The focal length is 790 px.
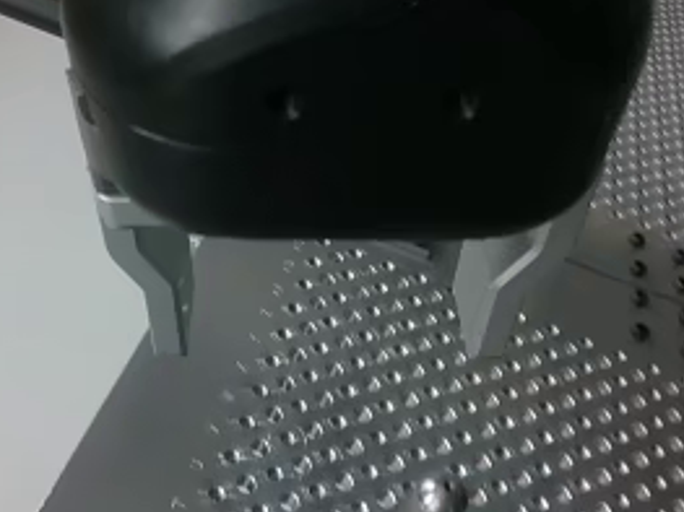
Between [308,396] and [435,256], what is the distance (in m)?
0.143

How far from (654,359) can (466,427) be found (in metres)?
0.142

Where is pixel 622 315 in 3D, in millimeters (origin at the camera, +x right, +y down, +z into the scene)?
(168, 36, 491)

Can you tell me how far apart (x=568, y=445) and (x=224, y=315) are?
0.184 meters

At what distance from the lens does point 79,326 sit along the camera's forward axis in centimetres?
36.8

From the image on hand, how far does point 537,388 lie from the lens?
42.8cm

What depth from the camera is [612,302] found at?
49.8cm

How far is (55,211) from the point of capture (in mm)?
419

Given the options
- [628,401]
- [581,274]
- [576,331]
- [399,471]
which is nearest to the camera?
[399,471]

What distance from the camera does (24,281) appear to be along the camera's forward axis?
0.378 meters

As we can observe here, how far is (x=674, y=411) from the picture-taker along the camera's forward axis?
446mm

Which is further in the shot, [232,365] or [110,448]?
[232,365]

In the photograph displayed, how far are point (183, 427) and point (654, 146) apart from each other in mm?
471

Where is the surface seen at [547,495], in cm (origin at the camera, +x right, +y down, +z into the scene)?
(9.6, 11.3, 37.8)

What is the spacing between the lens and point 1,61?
19.68 inches

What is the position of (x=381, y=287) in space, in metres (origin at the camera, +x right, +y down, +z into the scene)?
(0.022, 0.018, 0.449)

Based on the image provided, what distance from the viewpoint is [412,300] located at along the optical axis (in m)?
0.450

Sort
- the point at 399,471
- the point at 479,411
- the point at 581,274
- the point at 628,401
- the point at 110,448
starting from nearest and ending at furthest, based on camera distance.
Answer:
the point at 110,448 → the point at 399,471 → the point at 479,411 → the point at 628,401 → the point at 581,274

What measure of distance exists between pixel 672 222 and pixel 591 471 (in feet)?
0.828

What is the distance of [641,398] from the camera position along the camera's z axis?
17.56 inches

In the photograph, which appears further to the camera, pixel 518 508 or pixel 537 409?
pixel 537 409

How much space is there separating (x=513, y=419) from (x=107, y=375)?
0.665 feet

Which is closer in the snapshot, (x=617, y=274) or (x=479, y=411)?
(x=479, y=411)
